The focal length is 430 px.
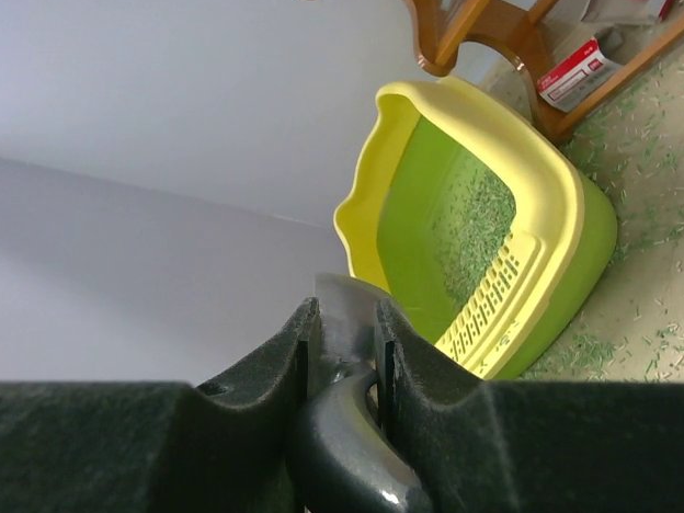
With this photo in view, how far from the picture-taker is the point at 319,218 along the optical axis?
1.007 metres

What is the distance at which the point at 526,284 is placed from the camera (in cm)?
33.2

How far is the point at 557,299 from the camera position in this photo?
0.344 metres

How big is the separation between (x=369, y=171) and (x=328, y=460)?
1.866 ft

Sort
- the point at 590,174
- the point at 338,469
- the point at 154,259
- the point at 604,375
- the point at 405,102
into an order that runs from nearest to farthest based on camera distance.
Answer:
the point at 338,469, the point at 604,375, the point at 590,174, the point at 405,102, the point at 154,259

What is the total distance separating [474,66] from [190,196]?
630mm

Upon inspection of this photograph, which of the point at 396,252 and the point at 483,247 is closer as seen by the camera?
the point at 483,247

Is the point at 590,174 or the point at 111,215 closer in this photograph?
the point at 590,174

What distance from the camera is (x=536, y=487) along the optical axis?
0.031m

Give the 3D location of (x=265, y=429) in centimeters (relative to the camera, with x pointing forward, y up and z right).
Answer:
(6.3, -2.5, -1.1)

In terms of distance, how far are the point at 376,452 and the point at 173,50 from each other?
711 mm

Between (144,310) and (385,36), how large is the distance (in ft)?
2.081

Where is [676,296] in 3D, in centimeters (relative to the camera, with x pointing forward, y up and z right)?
(30.8, -2.9, 24.7)

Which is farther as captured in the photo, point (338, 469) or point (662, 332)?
point (662, 332)

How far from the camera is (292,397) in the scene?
85 millimetres

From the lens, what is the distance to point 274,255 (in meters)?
0.958

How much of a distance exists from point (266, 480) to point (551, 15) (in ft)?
1.848

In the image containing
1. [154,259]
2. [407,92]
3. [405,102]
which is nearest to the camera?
[407,92]

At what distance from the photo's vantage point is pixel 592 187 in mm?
341

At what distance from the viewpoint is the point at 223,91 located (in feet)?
2.304

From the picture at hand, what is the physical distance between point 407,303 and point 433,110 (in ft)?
0.840

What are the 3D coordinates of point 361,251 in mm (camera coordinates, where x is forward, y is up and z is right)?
(619, 7, 28)

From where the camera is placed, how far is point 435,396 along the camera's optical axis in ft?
0.229
